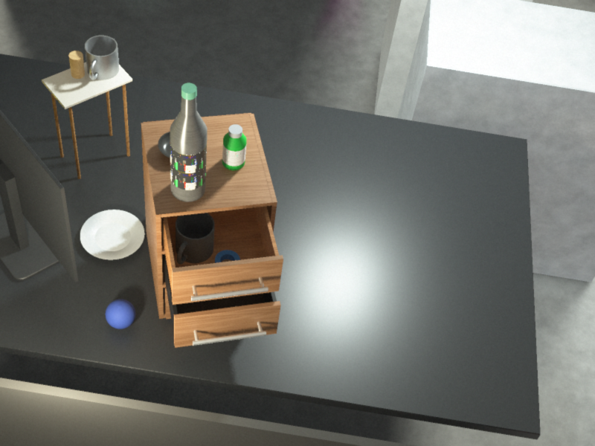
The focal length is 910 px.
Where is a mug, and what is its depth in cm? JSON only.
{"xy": [194, 230], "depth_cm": 208.2}
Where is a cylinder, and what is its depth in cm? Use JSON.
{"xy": [76, 65], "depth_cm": 232.1}
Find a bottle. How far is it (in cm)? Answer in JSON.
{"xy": [234, 148], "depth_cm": 199.7}
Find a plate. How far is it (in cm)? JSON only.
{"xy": [112, 234], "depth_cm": 241.6}
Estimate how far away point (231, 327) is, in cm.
204.3
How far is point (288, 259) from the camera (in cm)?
242.8
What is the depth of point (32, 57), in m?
3.94
